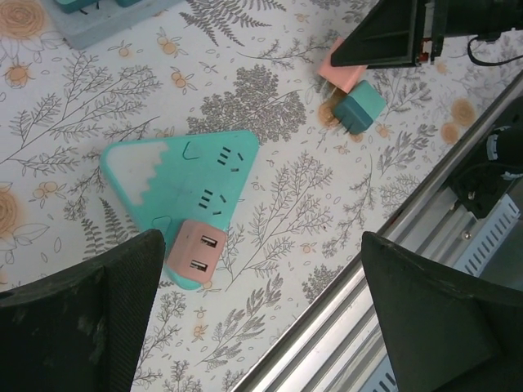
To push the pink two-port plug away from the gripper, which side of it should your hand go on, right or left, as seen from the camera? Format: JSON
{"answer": "right"}
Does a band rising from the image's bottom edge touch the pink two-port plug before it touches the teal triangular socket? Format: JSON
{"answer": "yes"}
